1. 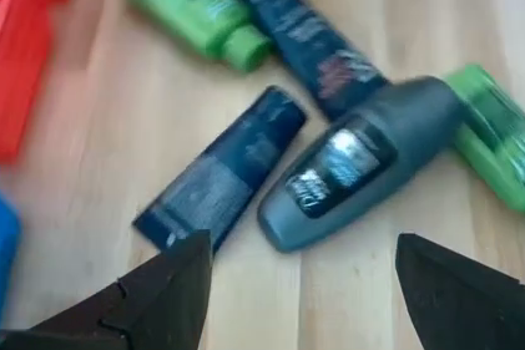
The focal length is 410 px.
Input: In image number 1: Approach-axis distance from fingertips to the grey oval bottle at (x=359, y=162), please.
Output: 8.3 centimeters
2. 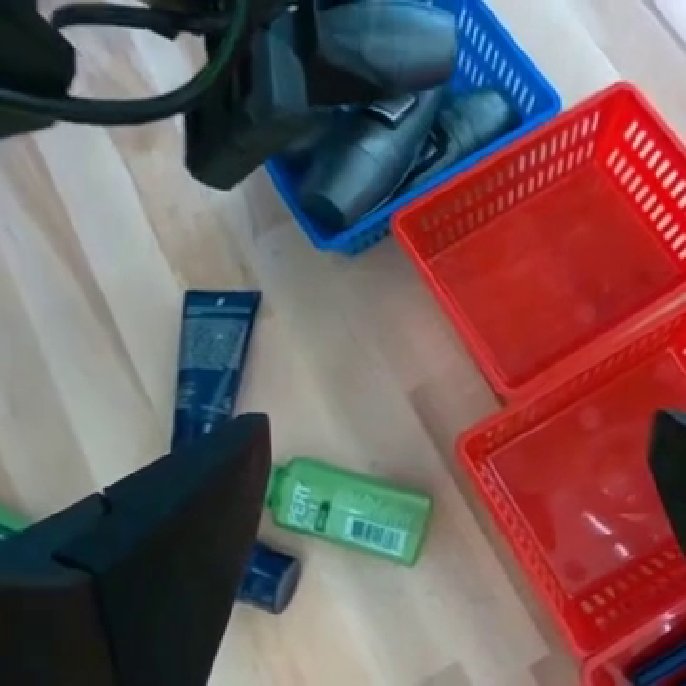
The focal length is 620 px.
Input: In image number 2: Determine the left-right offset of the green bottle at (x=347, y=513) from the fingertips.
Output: left by 4.6 centimeters
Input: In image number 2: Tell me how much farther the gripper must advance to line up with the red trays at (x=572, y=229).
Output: 27.6 centimeters
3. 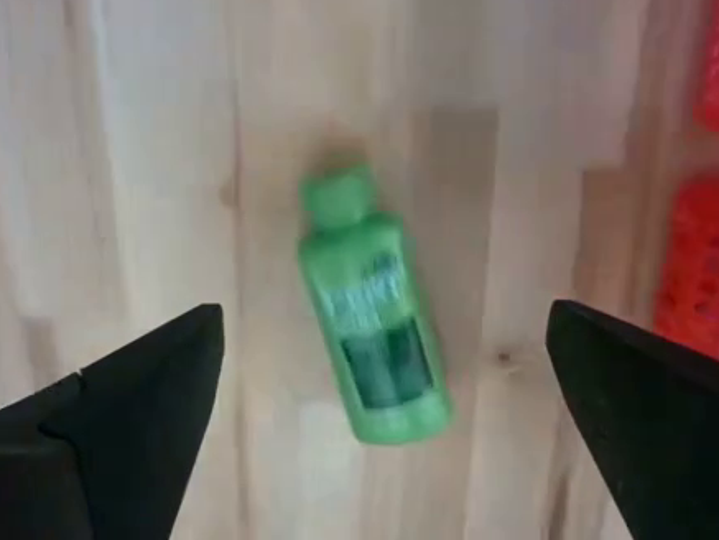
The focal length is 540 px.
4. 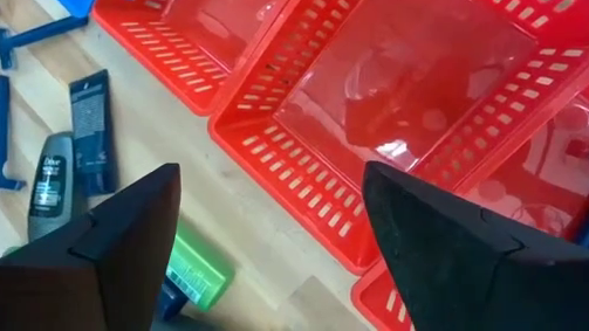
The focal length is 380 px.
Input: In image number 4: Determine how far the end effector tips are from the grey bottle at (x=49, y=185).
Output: 27.4 centimeters
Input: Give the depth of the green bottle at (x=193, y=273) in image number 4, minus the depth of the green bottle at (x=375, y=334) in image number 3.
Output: 9.3 centimeters
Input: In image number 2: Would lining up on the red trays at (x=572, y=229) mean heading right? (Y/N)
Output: Y
